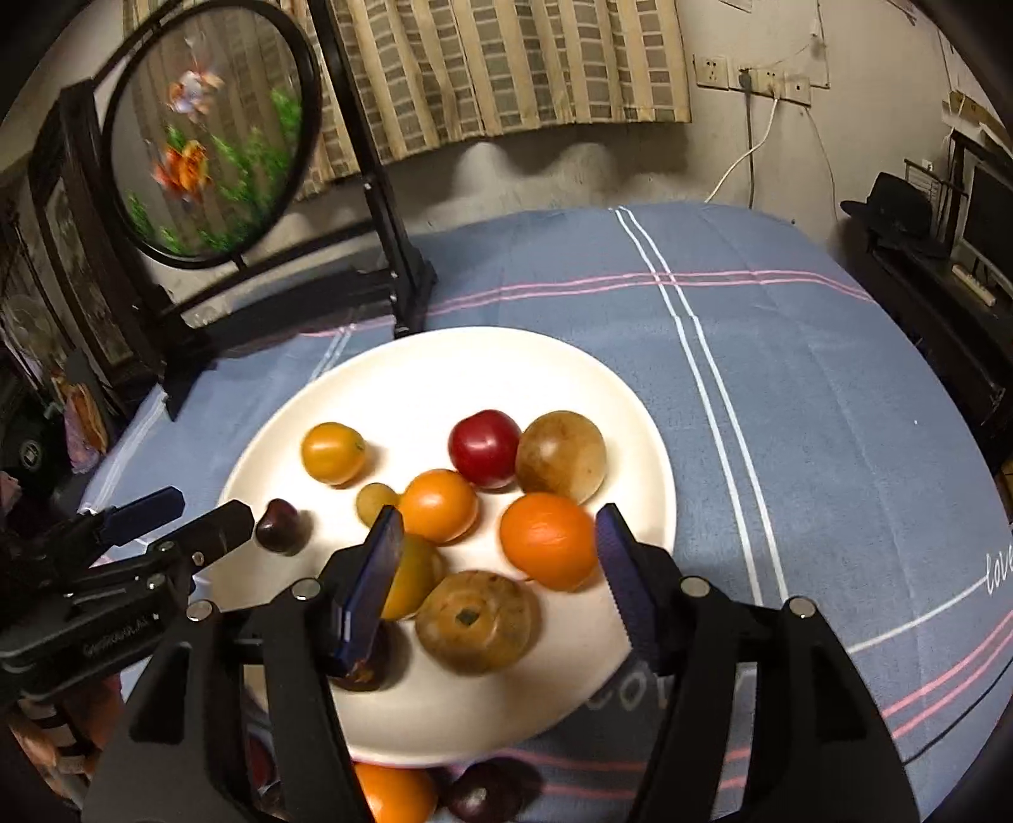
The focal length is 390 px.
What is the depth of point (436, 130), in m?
0.655
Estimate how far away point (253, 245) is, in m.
0.295
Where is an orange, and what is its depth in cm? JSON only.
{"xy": [546, 535], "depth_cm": 13.4}
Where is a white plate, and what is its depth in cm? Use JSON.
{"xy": [402, 392], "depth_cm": 25.7}
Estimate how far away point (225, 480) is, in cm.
24.2
